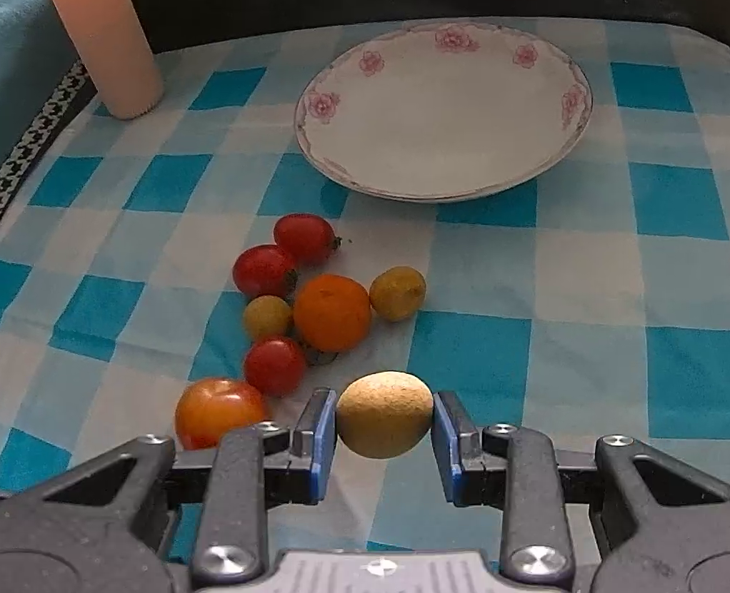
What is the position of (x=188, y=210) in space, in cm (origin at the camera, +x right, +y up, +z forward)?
(-11.6, 5.6, 33.3)

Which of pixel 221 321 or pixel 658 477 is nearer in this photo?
pixel 658 477

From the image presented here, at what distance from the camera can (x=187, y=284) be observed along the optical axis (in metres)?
0.30

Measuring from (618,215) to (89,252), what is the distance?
332mm

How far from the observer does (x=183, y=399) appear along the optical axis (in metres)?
0.22

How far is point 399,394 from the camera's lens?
0.13 meters

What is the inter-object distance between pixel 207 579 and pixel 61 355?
28.2 cm

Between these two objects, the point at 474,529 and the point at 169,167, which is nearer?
the point at 474,529

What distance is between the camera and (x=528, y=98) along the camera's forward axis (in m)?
0.32

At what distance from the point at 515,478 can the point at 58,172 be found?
44.2 cm

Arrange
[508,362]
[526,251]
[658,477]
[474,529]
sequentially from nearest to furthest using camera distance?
[658,477] → [474,529] → [508,362] → [526,251]

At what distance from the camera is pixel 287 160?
1.124ft

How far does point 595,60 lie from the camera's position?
1.123 feet

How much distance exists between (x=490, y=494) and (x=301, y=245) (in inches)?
7.71

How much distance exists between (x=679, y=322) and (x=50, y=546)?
254 millimetres

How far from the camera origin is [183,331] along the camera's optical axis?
279mm

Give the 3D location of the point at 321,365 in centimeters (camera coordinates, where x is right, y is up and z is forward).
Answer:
(-2.1, -3.3, 25.2)

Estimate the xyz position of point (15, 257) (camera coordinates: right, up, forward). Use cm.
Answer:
(-26.5, 2.8, 34.1)

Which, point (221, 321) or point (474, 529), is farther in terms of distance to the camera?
point (221, 321)

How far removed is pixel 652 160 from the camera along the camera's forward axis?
280 mm

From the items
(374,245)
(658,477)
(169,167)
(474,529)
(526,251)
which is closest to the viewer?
(658,477)

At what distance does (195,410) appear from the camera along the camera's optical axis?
21.0cm

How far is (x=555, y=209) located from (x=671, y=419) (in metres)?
0.13
